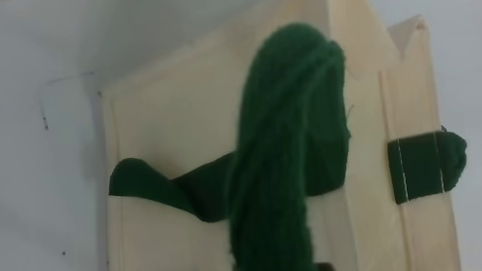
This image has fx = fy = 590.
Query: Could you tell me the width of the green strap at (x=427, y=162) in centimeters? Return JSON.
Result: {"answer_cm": 4.4}
